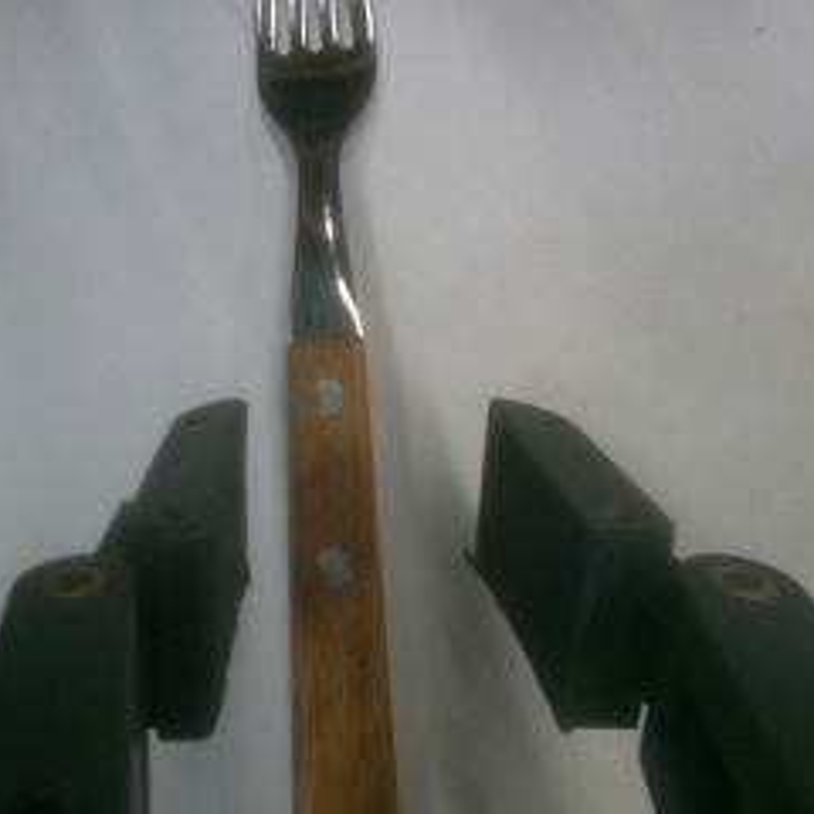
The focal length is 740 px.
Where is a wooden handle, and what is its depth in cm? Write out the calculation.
Location: (344, 774)
Edge pixels: (292, 578), (377, 575)
Size in the image = sqrt((377 - 292)^2 + (578 - 575)^2) = 85 px
Physical size: about 1.3 cm
Distance = focal length * physical size / size in the image = 740 * 1.3 / 85 = 11.3 cm
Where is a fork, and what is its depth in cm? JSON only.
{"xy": [344, 574], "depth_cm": 11.4}
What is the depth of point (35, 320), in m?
0.14
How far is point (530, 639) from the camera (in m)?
0.08
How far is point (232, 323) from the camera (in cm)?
13.8
